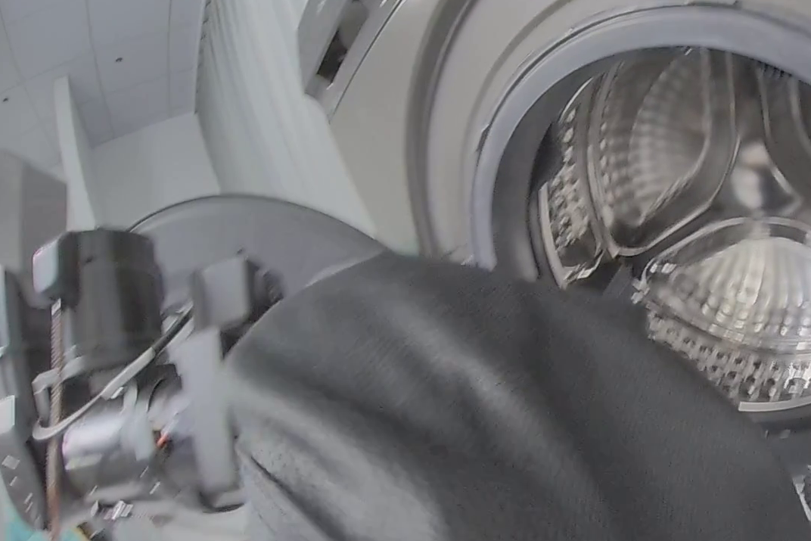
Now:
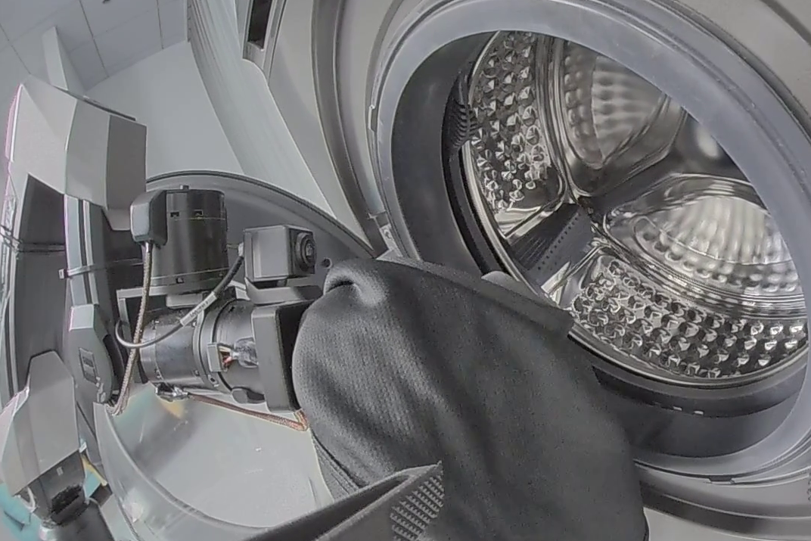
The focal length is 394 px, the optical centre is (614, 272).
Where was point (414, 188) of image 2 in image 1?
[503, 221]
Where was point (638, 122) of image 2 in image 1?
[680, 177]
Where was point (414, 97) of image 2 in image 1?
[528, 123]
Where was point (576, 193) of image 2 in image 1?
[615, 251]
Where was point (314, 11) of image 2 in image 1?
[420, 38]
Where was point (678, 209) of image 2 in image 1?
[716, 259]
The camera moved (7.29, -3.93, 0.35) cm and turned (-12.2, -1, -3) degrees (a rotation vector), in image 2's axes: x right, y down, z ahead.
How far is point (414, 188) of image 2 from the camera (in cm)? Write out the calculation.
In image 1: (503, 221)
Lens distortion: too large to triangulate
Depth by eye: about 26.9 cm
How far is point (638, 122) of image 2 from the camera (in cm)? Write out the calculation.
In image 1: (680, 177)
Lens distortion: small
Without the rotation = (680, 177) rotated by (12.2, 1, 3) degrees = (700, 86)
Disparity in x = 700 - 638 = 62 px
Pixels from centre = 700 - 614 = 86 px
Depth = (focal length * move right - pixels from centre * move ahead) / disparity = (394 * 7.29 - 86 * 0.35) / 62 = (2872.26 - 30.1) / 62 = 2842.16 / 62 = 45.8 cm
